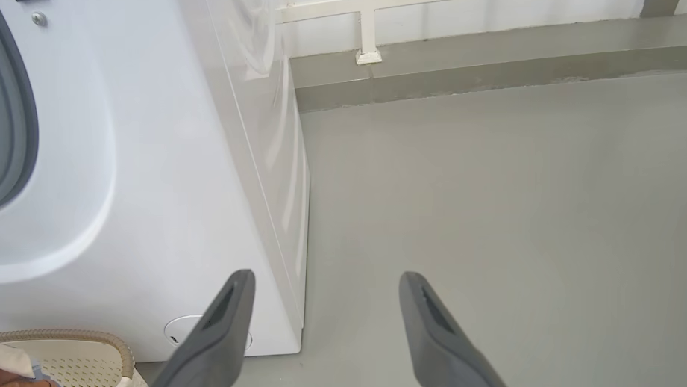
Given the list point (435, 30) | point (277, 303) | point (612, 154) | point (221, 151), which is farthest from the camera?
point (435, 30)

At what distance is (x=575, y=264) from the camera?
54.8 cm

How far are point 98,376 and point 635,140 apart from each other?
996 mm

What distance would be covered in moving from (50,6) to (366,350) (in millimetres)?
462

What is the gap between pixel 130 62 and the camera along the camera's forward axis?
0.218 metres

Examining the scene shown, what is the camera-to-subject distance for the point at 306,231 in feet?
1.995

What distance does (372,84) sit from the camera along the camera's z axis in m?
0.954

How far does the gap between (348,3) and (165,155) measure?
2.595ft

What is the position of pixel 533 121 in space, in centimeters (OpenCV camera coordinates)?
(41.8, -15.7, 85.1)

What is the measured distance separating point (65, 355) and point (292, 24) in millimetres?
905

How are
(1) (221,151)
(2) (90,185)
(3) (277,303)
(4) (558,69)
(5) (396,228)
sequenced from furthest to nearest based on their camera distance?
1. (4) (558,69)
2. (5) (396,228)
3. (3) (277,303)
4. (2) (90,185)
5. (1) (221,151)

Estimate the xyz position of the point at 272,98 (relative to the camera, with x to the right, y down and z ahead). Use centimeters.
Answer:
(-8.2, -11.0, 43.2)

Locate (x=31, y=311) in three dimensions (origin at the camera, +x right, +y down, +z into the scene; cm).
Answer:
(-35.3, 13.2, 37.7)

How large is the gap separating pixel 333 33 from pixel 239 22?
76.9 cm

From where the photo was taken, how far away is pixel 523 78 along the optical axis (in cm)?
96.5

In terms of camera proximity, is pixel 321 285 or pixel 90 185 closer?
pixel 90 185

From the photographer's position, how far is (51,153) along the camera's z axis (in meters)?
0.275

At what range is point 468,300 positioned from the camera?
518 mm

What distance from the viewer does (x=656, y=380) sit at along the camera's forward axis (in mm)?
414

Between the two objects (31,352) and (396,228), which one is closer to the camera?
(31,352)

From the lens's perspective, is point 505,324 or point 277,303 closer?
point 277,303

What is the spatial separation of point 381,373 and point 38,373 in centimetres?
35.8

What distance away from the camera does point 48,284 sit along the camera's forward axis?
0.347 m
